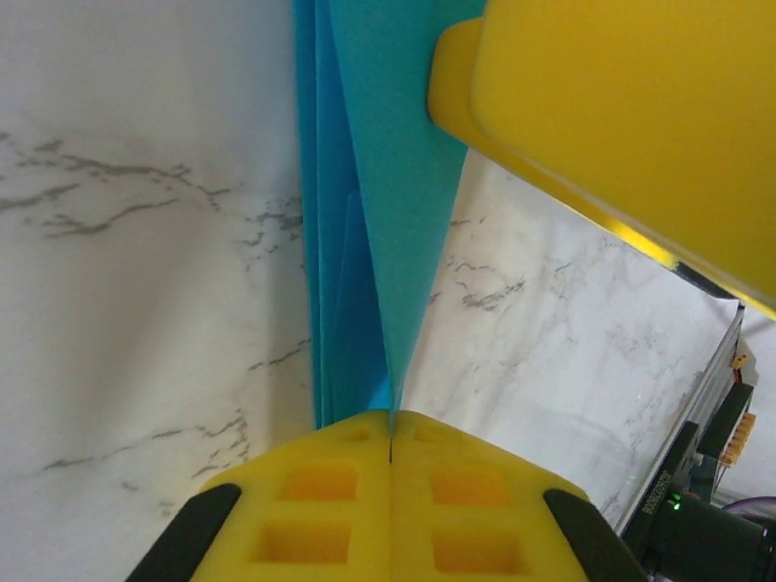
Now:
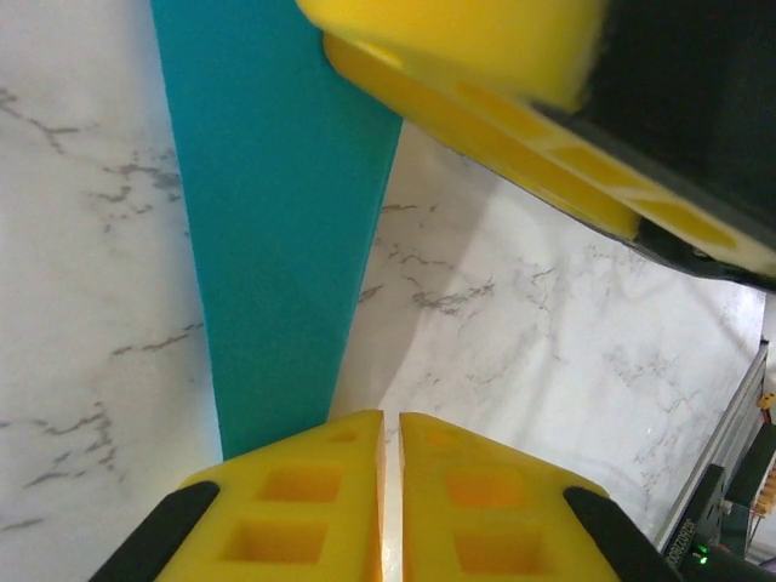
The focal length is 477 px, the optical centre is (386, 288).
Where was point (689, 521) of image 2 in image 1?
[666, 473]
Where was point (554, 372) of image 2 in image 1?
[567, 352]
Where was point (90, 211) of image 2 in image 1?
[236, 256]
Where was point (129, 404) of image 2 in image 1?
[259, 408]
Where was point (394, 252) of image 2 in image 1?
[451, 263]
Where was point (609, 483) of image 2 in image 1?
[603, 444]
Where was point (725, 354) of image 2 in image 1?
[707, 322]
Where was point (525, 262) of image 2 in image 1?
[550, 258]
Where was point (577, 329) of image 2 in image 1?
[587, 312]
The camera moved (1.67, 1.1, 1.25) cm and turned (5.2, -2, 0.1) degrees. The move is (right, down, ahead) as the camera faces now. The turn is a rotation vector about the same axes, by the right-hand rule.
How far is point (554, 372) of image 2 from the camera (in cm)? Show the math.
Match in image 1: (567, 352)
Lens distortion: small
Without the rotation = (567, 352) rotated by (-5.2, 2, -0.1) degrees = (590, 398)
Disparity in x = 590 − 554 = 36 px
Pixels from centre = 590 − 386 = 204 px
Depth = (focal length × move right − pixels from centre × move ahead) ÷ disparity = (477 × 1.67 − 204 × 1.25) ÷ 36 = (796.59 − 255) ÷ 36 = 541.59 ÷ 36 = 15.0 cm
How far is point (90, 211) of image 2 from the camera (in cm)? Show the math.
Match in image 1: (236, 256)
Lens distortion: small
Without the rotation = (236, 256) rotated by (-5.2, 2, -0.1) degrees = (254, 300)
Disparity in x = 254 − 90 = 164 px
Pixels from centre = 254 − 386 = -132 px
Depth = (focal length × move right − pixels from centre × move ahead) ÷ disparity = (477 × 1.67 − (-132) × 1.25) ÷ 164 = (796.59 − (-165)) ÷ 164 = 961.59 ÷ 164 = 5.9 cm
